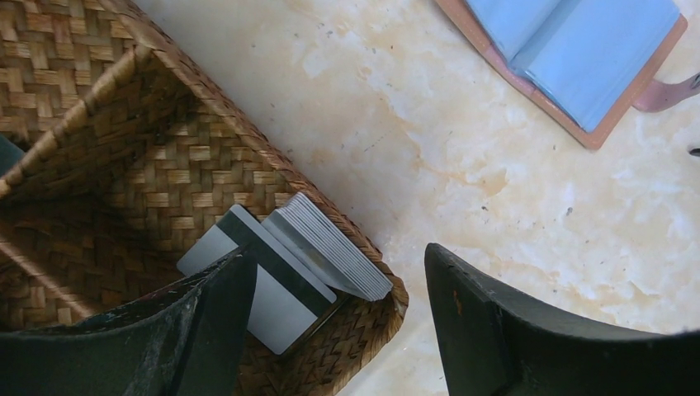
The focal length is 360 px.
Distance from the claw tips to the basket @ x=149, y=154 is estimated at 13.6cm.
